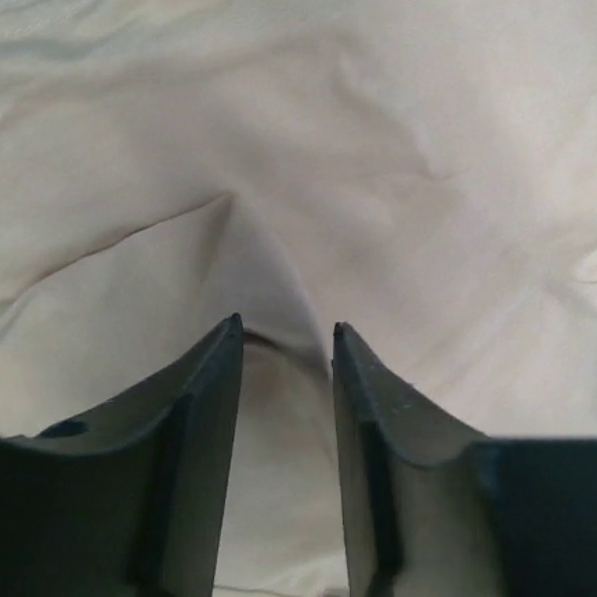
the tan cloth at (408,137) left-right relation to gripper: right
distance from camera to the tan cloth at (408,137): 20.1 centimetres
